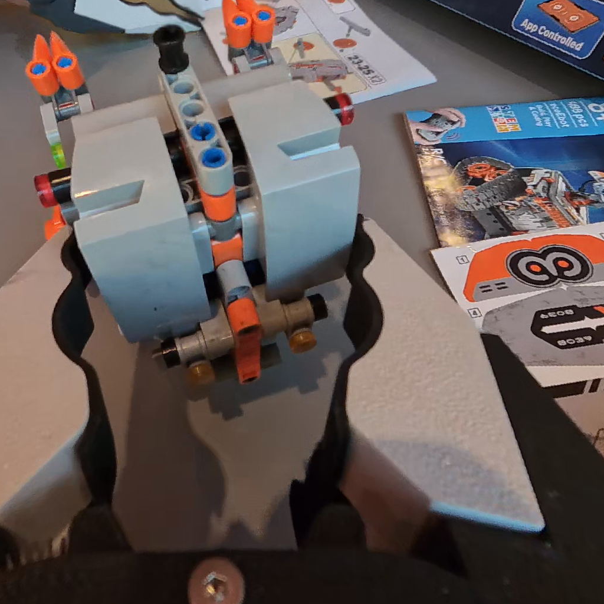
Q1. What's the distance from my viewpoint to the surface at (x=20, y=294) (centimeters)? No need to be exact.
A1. 9

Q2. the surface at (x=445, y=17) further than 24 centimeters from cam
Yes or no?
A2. Yes.

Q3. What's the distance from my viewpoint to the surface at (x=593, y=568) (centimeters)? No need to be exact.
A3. 7

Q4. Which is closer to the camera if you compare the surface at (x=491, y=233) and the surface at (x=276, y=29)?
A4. surface at (x=491, y=233)

